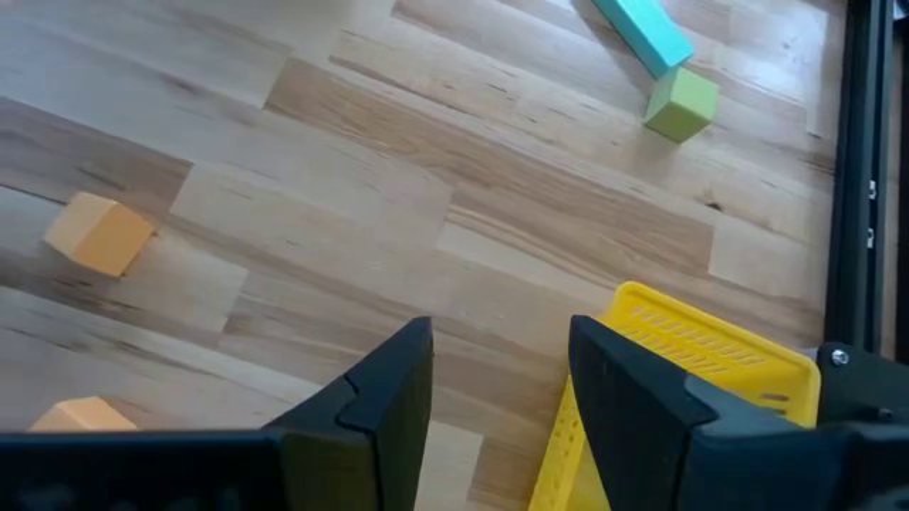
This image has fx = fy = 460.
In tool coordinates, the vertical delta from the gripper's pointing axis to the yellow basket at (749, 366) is eighty-five millimetres down.
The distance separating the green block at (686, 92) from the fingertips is two hundred fifty-two millimetres.
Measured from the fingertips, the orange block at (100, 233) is two hundred two millimetres away.
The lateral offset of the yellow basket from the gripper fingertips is one hundred forty-two millimetres right.
